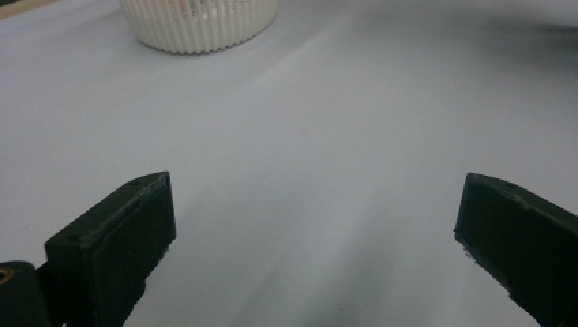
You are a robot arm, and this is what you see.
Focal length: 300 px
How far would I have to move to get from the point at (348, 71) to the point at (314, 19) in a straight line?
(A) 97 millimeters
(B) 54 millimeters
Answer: A
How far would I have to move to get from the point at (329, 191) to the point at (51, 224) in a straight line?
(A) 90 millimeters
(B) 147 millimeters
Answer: B
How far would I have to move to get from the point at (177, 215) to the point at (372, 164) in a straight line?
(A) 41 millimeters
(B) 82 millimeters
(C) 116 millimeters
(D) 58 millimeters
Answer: C
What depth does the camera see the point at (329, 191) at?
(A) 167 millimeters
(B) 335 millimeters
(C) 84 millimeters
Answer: A
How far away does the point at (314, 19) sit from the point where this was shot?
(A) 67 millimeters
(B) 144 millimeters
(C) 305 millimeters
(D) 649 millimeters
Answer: C
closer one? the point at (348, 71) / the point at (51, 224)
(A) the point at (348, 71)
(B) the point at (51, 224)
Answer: B
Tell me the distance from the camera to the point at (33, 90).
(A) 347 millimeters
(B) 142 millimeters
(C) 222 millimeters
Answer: C
